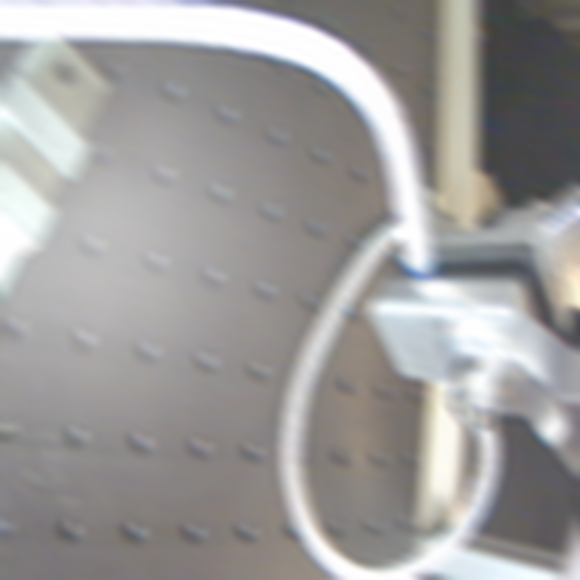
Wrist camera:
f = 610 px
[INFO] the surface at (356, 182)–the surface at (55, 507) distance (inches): 7
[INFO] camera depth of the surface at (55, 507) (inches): 8
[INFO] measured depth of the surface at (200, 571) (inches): 9
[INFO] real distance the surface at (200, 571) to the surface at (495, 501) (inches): 9
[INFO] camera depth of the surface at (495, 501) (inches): 15
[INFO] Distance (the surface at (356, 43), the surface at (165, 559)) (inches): 8
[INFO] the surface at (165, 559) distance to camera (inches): 9
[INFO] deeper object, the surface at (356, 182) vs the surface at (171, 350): surface at (356, 182)
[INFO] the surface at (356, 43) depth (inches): 12
